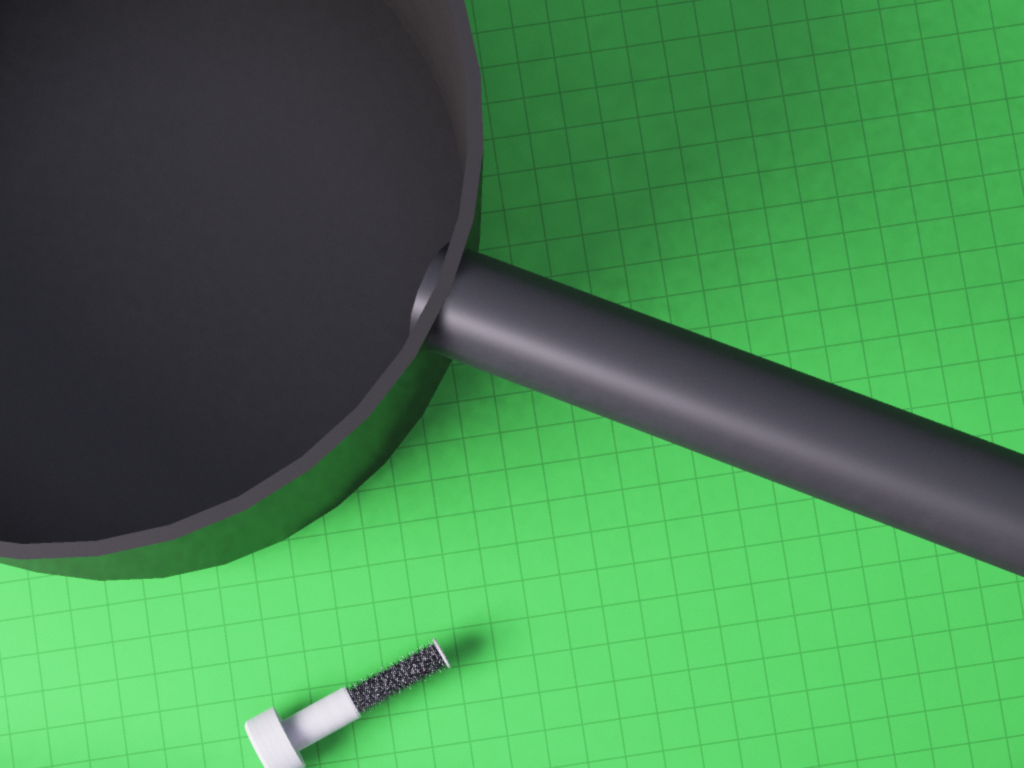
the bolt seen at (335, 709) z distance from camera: 61 cm.
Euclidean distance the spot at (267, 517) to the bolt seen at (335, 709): 6 cm.
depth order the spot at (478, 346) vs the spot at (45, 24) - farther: The spot at (45, 24).
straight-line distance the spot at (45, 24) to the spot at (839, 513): 21 cm.
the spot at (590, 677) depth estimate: 62 cm.
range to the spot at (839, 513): 62 cm.
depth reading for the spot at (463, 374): 63 cm.
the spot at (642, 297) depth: 63 cm.
